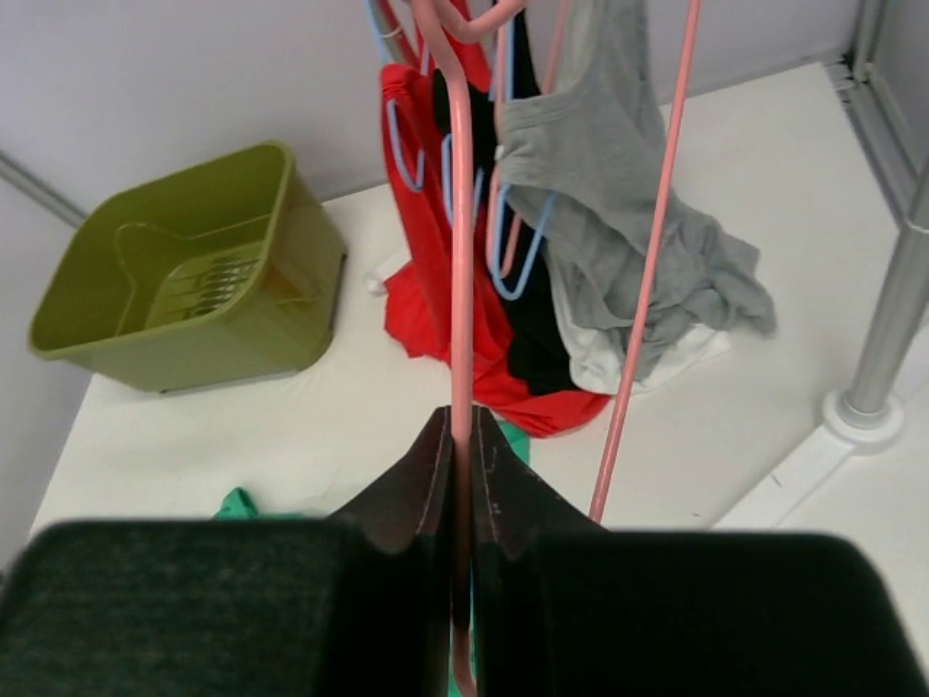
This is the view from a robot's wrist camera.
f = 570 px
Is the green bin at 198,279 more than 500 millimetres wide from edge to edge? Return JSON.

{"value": false}

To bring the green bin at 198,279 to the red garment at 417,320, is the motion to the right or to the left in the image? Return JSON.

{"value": "right"}

